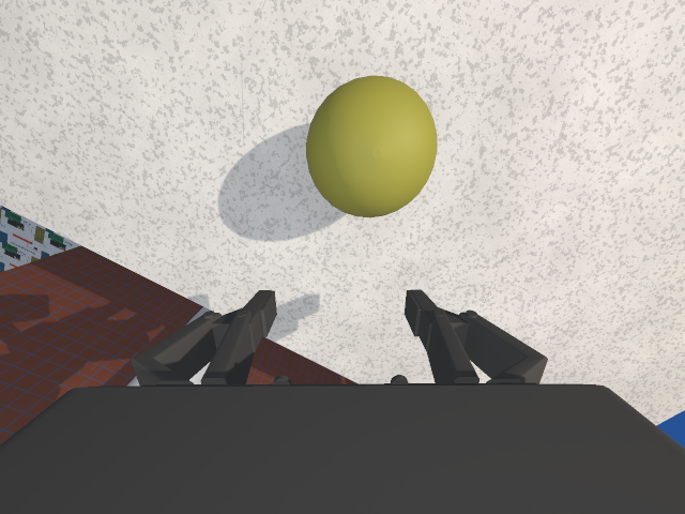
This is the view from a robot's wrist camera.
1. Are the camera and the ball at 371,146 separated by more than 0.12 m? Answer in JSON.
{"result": false}
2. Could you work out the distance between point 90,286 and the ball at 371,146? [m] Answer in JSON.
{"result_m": 0.682}
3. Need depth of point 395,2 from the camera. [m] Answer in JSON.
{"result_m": 0.129}
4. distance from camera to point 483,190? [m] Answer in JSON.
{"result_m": 0.165}
